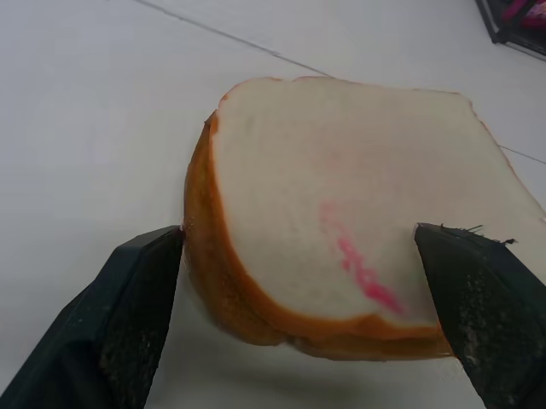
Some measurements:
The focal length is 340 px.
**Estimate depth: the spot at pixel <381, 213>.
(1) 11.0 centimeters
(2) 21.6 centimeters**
1

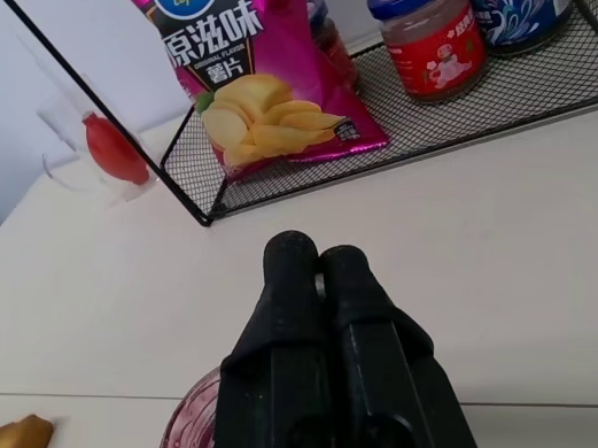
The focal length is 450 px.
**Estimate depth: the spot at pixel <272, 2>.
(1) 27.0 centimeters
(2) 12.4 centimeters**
1

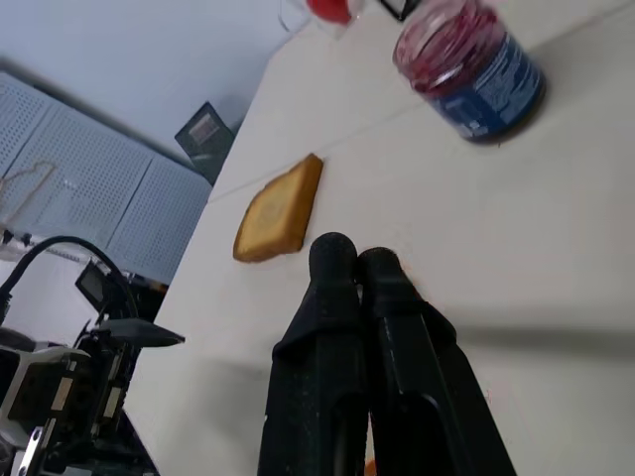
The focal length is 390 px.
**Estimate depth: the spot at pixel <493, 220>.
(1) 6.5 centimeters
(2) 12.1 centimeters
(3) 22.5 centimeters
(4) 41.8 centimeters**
3

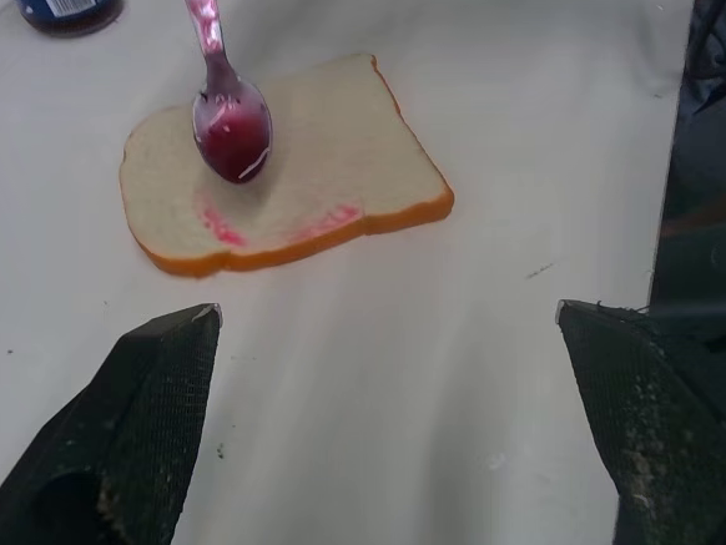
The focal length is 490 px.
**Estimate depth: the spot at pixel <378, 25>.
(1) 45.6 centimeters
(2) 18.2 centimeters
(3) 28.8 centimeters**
3

